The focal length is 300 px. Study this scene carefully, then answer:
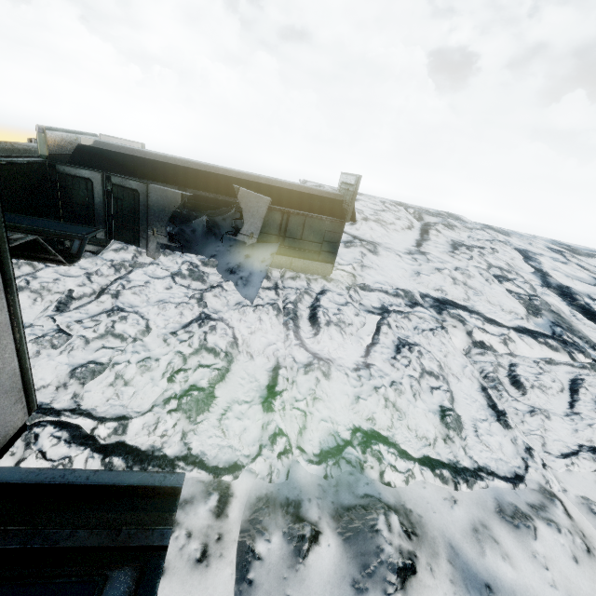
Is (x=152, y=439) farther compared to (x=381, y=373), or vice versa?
(x=381, y=373)

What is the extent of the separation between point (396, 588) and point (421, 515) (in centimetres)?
163

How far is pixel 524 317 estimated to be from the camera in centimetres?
1413

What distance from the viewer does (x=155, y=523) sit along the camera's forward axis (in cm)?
182

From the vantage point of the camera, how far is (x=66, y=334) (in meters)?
7.16

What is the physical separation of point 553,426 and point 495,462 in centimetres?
289

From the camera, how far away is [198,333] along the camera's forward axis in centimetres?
808

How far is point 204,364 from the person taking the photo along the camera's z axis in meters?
7.48

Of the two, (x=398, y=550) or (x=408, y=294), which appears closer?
(x=398, y=550)

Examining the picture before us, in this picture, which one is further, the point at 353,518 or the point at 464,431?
the point at 464,431

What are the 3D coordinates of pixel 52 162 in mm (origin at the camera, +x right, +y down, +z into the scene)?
(-8466, -4675, 10281)

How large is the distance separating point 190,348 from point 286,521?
176 inches

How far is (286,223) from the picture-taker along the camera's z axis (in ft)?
39.0

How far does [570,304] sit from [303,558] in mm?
20082

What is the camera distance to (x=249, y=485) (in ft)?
18.0

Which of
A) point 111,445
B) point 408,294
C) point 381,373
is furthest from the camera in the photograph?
point 408,294

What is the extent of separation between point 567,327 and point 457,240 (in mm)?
9757

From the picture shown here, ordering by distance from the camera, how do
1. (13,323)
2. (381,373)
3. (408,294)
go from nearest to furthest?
(13,323), (381,373), (408,294)

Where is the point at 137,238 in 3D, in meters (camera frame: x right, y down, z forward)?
(-6.04, -2.22, 11.21)

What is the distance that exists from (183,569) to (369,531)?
2810 millimetres

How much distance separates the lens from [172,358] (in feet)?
24.0

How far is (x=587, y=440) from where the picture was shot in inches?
332

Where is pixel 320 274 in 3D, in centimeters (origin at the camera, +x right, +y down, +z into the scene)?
(99, -103, 1297)
